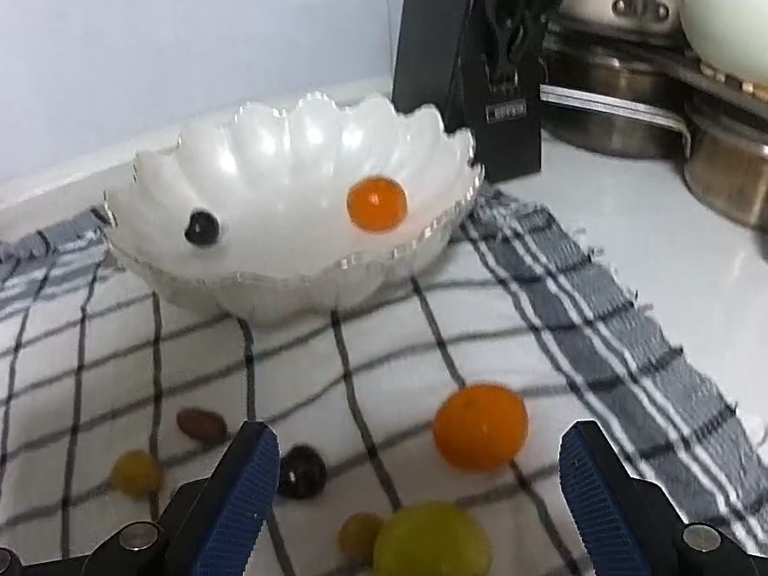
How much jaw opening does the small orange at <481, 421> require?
Just about 45 millimeters.

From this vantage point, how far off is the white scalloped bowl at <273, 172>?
About 474 millimeters.

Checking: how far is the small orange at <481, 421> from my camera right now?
242 millimeters.

